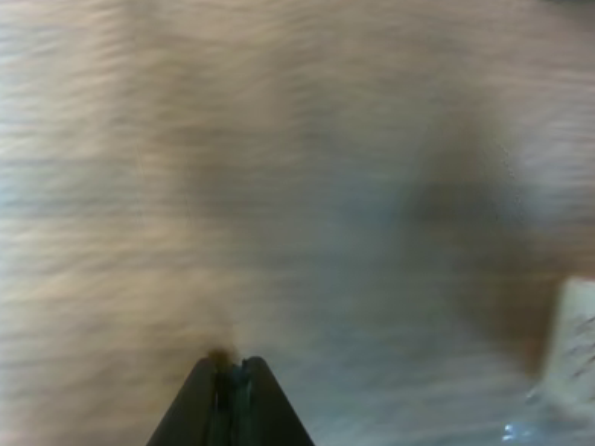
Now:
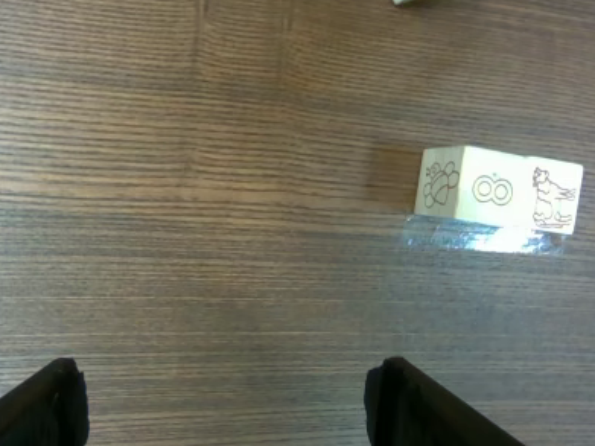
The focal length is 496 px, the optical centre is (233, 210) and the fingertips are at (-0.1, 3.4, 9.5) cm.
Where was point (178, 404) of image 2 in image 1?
out of view
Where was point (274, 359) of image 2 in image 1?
out of view
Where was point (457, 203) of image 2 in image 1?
out of view
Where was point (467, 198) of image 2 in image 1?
out of view
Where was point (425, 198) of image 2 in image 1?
[574, 375]
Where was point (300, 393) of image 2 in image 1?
out of view
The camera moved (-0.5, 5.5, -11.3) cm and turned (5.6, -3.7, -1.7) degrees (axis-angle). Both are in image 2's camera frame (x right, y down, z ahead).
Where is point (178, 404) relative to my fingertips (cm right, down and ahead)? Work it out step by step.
Same point in image 1: out of view, so can't triangulate
Estimated depth ≈ 20.8 cm
Right of the camera = (x - centre x) × depth / focal length = (178 - 233) × 20.8 / 496 = -2.3 cm
Down from the camera = (y - centre y) × depth / focal length = (404 - 210) × 20.8 / 496 = 8.1 cm
Offset = (right, down, depth) - fingertips = (-2.3, 8.1, 20.8) - (-0.1, 3.4, 9.5) = (-2.2, 4.7, 11.3) cm
Between the fingers? no
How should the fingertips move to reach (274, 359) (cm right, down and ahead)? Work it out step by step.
Same point in image 1: out of view, so can't triangulate
Estimated depth ≈ 21.6 cm
Right of the camera = (x - centre x) × depth / focal length = (274 - 233) × 21.6 / 496 = 1.8 cm
Down from the camera = (y - centre y) × depth / focal length = (359 - 210) × 21.6 / 496 = 6.5 cm
Offset = (right, down, depth) - fingertips = (1.8, 6.5, 21.6) - (-0.1, 3.4, 9.5) = (1.9, 3.1, 12.1) cm
Between the fingers? no
